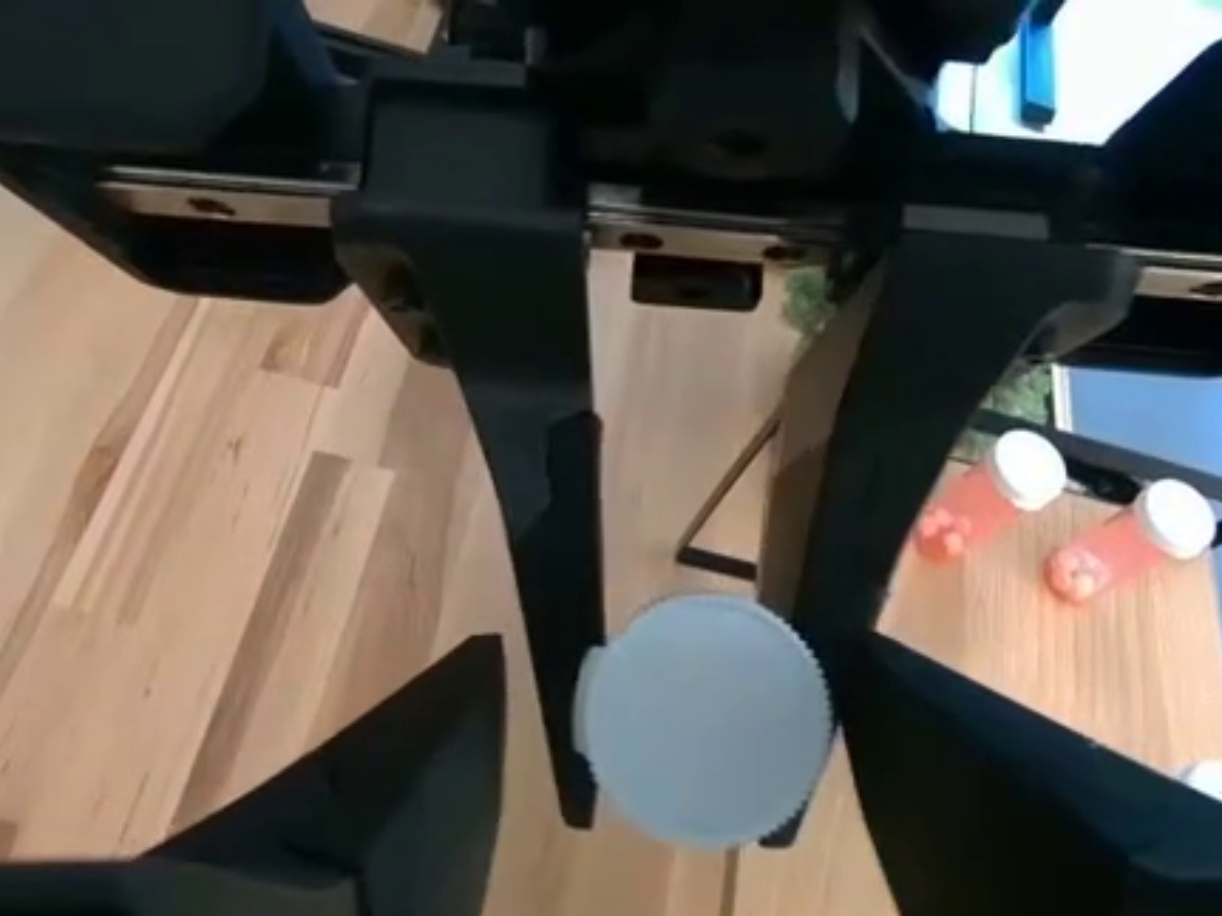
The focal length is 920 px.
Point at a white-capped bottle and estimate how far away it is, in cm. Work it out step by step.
Position in the image: (704, 721)
Edge pixels: (574, 721), (832, 721)
Size in pixels = 832 − 574 = 258 px
Actual size ≈ 2.9 cm
Depth = focal length × actual size / size in pixels = 920 × 2.9 / 258 = 10.3 cm
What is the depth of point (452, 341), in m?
0.121
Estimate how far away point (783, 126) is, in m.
0.108
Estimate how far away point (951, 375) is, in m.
0.123
